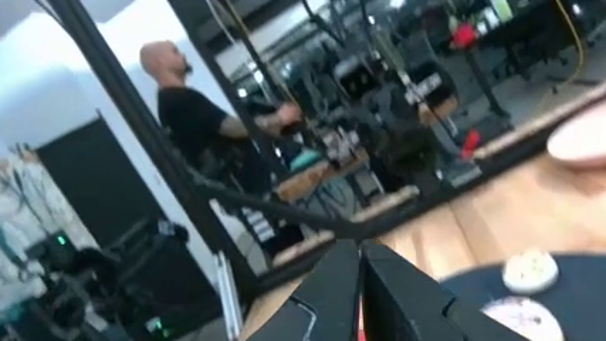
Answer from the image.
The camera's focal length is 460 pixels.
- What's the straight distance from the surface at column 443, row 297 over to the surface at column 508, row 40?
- About 517.3 cm.
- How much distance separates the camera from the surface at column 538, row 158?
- About 69.2 cm.
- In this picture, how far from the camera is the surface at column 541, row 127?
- About 76.0 cm.
